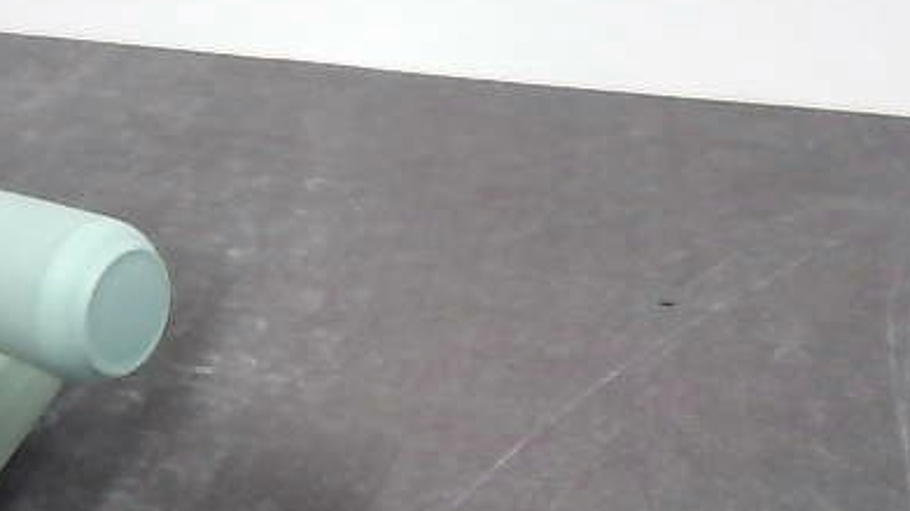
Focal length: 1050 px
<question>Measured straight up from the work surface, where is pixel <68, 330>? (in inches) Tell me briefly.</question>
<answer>Its height is 4.3 inches.</answer>
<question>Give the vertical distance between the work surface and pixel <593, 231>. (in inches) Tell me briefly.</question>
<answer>It's 0.0 inches up.</answer>
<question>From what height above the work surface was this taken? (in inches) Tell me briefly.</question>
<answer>It's 8.2 inches up.</answer>
